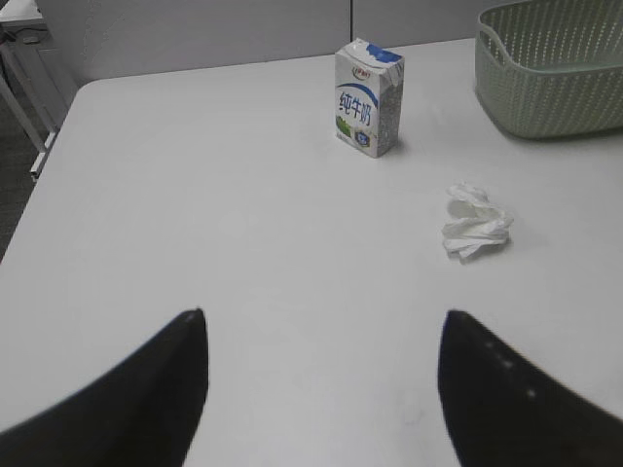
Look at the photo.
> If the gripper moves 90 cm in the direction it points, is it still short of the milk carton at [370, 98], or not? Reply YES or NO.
NO
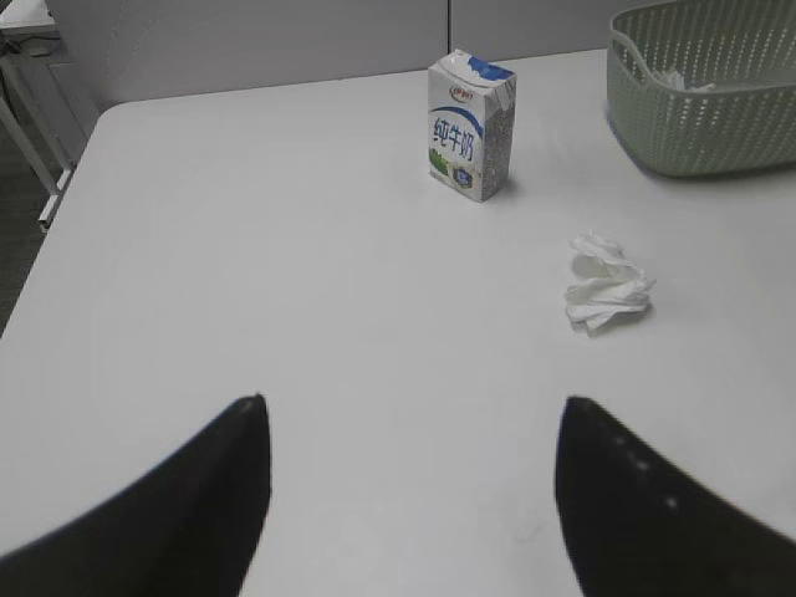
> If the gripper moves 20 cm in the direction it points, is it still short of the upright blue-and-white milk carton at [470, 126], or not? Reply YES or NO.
YES
